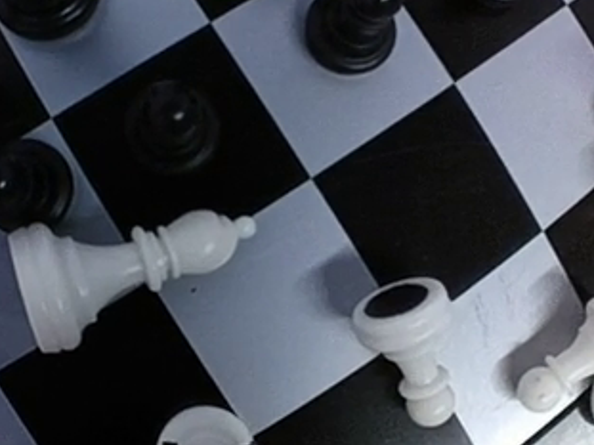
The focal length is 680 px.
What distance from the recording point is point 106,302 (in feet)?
0.324

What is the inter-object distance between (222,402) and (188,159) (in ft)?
0.133

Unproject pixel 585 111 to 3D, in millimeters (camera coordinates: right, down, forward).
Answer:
(56, -20, 122)

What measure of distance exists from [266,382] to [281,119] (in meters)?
0.044

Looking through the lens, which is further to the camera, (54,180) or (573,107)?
(573,107)

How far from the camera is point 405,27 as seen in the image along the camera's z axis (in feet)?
0.383

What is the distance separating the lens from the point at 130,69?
4.27 inches

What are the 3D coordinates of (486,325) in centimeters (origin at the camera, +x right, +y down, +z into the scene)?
(3.4, 1.9, 11.8)

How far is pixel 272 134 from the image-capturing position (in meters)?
0.112

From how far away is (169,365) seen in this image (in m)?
0.108

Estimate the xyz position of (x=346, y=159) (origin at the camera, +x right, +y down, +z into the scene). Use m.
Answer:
(0.008, -0.011, 0.114)

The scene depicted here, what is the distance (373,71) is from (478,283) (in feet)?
0.136

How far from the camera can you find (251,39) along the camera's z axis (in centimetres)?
11.2

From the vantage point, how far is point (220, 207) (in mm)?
110

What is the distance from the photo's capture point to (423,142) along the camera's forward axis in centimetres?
11.6

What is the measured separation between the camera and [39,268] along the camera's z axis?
0.287 ft

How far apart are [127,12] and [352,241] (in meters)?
0.055

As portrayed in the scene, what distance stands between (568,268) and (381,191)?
40 mm

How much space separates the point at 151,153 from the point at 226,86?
0.018 m
